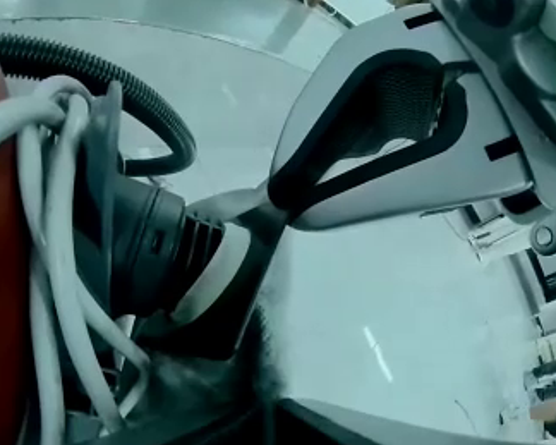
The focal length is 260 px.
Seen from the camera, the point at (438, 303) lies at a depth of 42.8 in.
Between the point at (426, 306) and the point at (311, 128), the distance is 45.5 in.
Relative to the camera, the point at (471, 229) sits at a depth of 85.1 in.
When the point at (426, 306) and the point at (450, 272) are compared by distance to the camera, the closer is the point at (426, 306).
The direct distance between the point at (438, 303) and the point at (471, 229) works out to 60.3 in.
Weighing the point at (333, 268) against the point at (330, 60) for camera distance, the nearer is the point at (330, 60).
